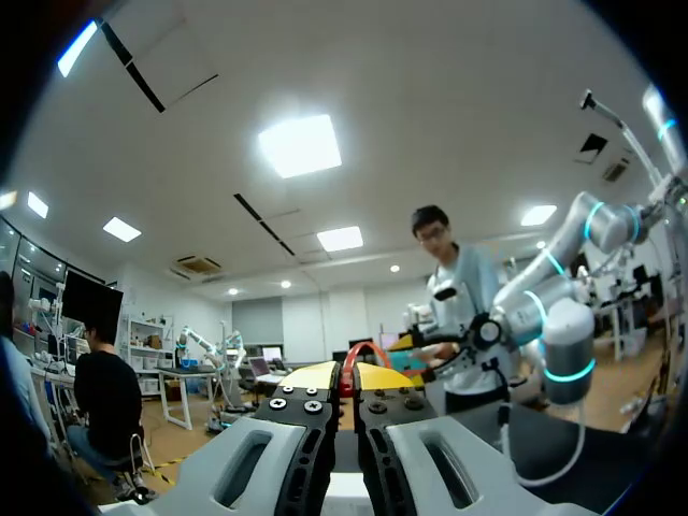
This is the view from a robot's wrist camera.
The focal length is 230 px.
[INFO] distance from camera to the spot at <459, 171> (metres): 2.150
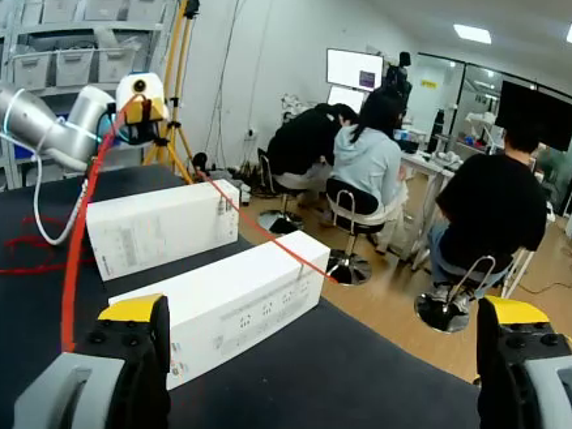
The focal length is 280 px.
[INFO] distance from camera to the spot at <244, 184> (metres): 2.441
